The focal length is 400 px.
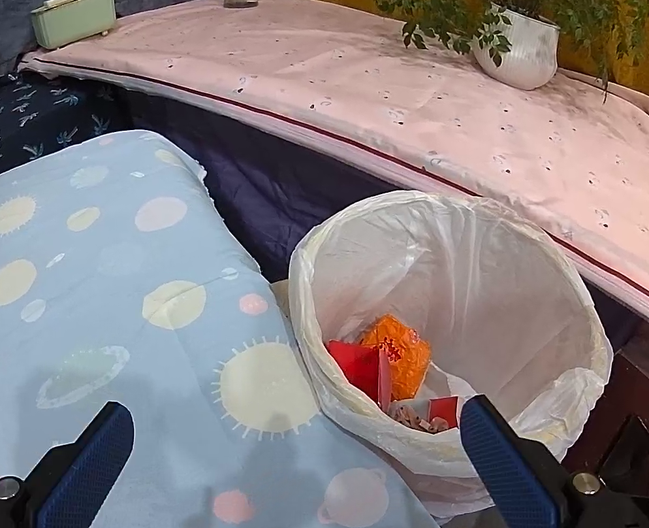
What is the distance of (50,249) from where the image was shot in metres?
0.295

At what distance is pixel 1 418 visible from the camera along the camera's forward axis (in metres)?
0.186

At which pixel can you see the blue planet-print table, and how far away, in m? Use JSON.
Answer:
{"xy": [44, 316], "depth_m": 0.247}

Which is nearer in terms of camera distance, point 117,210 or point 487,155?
point 117,210

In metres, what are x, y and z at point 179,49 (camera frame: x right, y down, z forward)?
(-0.250, -0.386, 0.609)

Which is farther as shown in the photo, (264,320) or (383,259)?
(383,259)

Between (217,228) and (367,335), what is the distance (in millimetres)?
206

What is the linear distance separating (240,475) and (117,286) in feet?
0.556

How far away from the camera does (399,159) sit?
386mm

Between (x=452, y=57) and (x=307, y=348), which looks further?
(x=452, y=57)

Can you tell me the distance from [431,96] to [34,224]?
0.505m

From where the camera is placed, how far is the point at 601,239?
31.5 cm

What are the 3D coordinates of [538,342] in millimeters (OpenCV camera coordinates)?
(205, 71, 340)

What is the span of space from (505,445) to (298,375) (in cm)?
16.8

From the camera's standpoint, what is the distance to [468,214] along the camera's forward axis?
36.3cm

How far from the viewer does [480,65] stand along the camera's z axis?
682 millimetres

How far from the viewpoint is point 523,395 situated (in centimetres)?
34.4

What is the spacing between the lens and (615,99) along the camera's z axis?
2.216ft
